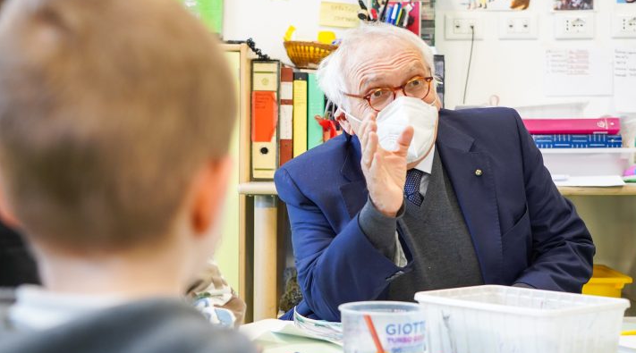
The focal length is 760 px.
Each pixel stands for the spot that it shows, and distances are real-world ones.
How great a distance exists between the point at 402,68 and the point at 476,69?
151 centimetres

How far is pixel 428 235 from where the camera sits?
1465 mm

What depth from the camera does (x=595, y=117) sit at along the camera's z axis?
2.91 meters

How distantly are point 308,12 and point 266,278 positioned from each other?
1147 mm

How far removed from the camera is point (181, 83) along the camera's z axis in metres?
0.46

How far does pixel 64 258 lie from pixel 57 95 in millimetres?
107

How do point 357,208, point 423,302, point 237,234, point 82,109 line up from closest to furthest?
point 82,109 < point 423,302 < point 357,208 < point 237,234

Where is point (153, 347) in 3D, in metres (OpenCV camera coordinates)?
(-0.09, 0.10, 0.44)

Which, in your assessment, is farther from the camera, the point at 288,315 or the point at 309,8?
the point at 309,8

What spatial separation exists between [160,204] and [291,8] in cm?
270

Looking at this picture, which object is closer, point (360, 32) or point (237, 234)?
point (360, 32)

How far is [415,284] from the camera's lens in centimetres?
144

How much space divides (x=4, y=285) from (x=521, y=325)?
535 millimetres

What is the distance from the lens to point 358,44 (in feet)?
5.31

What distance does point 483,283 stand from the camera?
1463 mm

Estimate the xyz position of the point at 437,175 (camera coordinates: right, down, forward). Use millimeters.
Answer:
(240, -2, 1521)

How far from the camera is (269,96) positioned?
270cm

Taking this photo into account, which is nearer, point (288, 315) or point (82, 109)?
point (82, 109)

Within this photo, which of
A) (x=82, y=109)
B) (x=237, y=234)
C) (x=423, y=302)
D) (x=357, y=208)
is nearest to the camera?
(x=82, y=109)

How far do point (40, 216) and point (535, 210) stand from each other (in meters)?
1.22

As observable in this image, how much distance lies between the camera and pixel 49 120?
0.44 m

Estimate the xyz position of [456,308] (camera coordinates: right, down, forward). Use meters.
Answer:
(0.16, 0.15, 0.89)

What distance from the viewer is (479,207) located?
4.83ft
